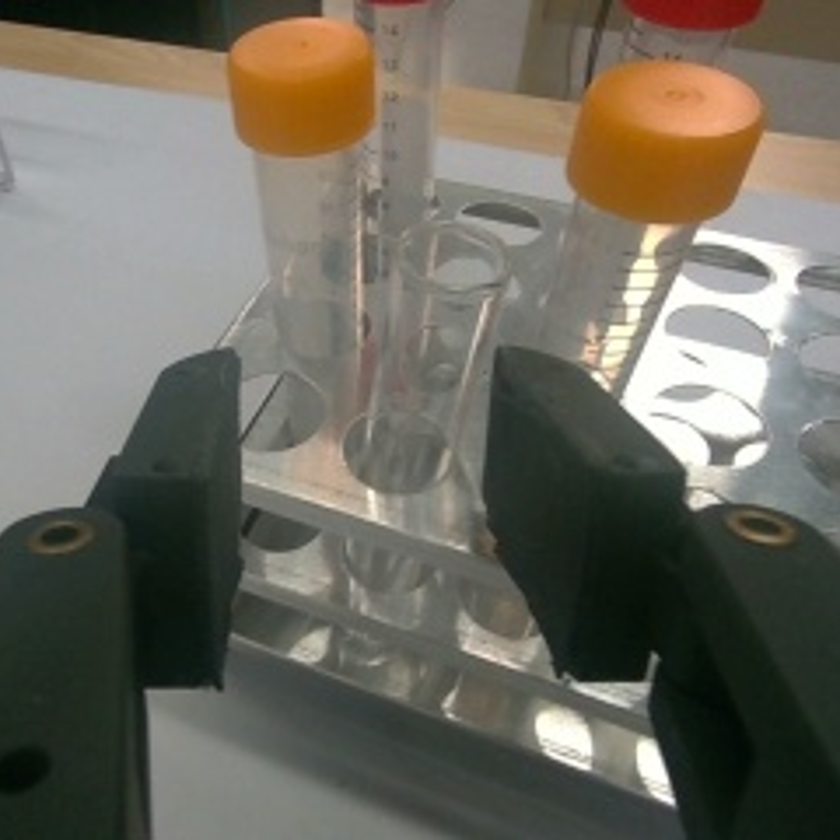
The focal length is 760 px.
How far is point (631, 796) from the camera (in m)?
0.156
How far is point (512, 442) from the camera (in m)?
0.093
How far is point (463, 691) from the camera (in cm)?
16.0
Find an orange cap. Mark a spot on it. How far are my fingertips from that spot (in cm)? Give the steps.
Where the fingertips would meet: at (371, 464), depth ≈ 11.2 cm
Orange cap: at (299, 61), depth ≈ 10.2 cm
Forward = object depth − fingertip depth = 10.2 − 11.2 = -1.0 cm
Right of the fingertips ≈ -1.0 cm
Down from the fingertips ≈ -5.5 cm
Straight-line distance = √(forward² + right² + down²) = √((-1.0)² + (-1.0)² + (-5.5)²) = 5.7 cm
